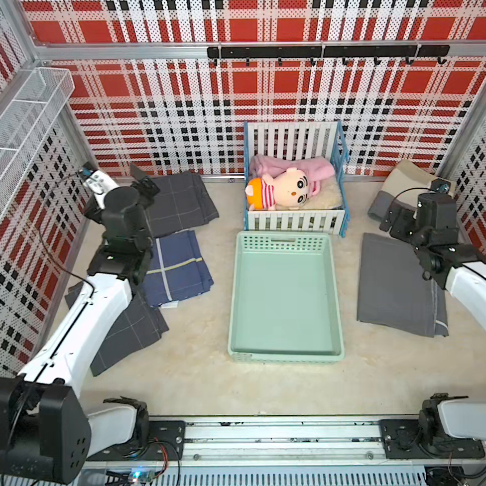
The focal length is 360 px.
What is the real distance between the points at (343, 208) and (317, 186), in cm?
10.1
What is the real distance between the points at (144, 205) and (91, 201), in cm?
10.2
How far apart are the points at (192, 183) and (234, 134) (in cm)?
21.2
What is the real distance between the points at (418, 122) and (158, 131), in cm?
80.6
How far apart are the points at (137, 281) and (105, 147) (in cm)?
74.4
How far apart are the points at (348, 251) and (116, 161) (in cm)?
81.6
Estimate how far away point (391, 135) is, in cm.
116.8
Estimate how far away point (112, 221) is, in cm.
56.6
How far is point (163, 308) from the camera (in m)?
0.930
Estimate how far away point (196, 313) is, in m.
0.944
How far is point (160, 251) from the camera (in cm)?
103.9
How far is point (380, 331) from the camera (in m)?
0.909
